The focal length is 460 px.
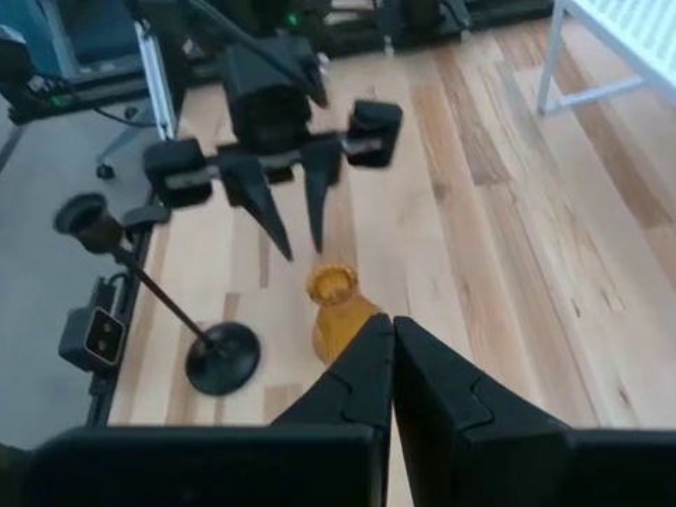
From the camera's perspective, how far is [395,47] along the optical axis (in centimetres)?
63.9

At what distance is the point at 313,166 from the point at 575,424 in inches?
10.52

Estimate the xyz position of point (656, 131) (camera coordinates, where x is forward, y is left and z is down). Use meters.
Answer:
(0.476, -0.341, -0.130)

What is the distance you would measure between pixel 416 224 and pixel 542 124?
20.0 cm

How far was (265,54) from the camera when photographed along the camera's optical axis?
0.954 feet

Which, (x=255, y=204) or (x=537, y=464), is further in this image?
(x=255, y=204)

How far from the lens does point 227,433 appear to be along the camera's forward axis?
0.034 metres

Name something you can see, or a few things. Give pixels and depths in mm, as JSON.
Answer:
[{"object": "amber holder", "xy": [337, 313], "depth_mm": 358}]

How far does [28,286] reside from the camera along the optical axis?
1719mm

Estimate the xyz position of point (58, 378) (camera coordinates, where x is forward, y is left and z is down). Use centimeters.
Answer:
(146.0, 88.8, 39.7)

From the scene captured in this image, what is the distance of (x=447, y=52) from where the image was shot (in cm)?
62.9

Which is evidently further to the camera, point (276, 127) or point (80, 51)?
point (80, 51)

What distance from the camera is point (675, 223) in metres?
0.408

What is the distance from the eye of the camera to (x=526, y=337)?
0.374 m

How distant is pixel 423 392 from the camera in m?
0.071

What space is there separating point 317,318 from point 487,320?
14.6 centimetres

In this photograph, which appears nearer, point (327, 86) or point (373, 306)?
point (373, 306)

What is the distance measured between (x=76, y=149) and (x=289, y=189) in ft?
6.801
